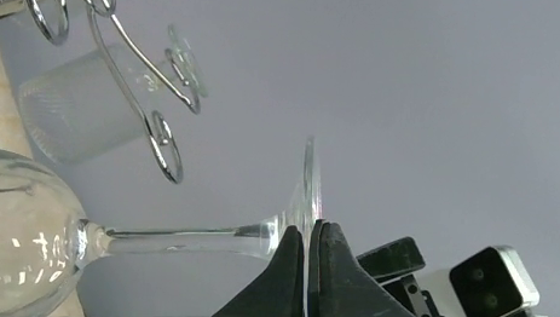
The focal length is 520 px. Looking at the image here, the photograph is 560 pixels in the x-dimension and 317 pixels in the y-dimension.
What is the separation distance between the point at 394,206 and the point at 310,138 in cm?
17.0

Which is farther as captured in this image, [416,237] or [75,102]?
[416,237]

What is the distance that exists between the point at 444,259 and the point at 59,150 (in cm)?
62.2

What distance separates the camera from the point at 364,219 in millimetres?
817

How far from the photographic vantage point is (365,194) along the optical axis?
81.4 centimetres

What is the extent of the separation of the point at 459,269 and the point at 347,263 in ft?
0.82

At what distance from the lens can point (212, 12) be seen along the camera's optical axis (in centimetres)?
81.9

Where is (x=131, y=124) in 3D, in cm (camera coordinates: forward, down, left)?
(37.6, -2.4, 10.4)

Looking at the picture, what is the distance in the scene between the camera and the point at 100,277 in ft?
2.84

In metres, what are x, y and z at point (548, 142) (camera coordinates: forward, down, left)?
(0.779, -0.025, -0.416)

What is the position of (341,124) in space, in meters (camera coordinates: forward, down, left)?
(0.810, -0.053, -0.097)

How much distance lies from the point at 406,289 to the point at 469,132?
0.53m

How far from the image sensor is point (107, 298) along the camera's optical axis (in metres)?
0.87

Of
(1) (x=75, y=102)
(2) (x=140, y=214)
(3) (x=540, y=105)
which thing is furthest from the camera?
(2) (x=140, y=214)

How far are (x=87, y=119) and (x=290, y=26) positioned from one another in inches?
19.54

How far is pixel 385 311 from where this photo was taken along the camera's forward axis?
3.30 inches

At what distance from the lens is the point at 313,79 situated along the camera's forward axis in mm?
810

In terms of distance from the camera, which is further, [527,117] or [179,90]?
[527,117]

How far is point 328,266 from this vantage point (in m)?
0.11

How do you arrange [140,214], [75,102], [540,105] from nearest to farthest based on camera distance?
[75,102], [540,105], [140,214]

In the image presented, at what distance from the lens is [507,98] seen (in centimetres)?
78.1

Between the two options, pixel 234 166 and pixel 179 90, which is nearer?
pixel 179 90

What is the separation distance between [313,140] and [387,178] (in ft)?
0.42
